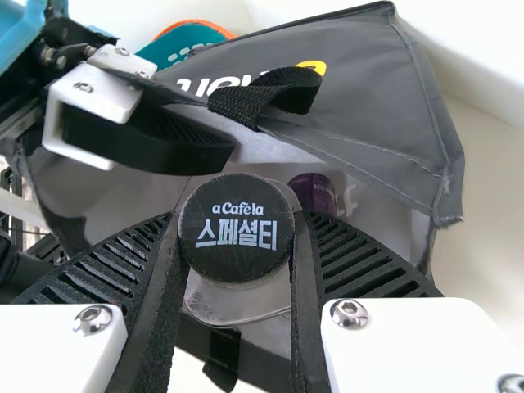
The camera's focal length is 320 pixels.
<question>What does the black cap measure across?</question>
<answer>about 3.7 cm</answer>
